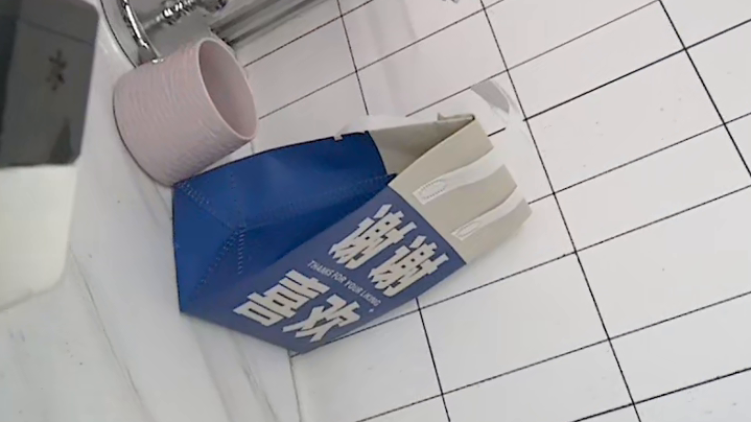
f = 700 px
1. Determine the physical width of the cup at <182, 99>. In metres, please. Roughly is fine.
0.12 metres
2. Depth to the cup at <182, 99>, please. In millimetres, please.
571 millimetres
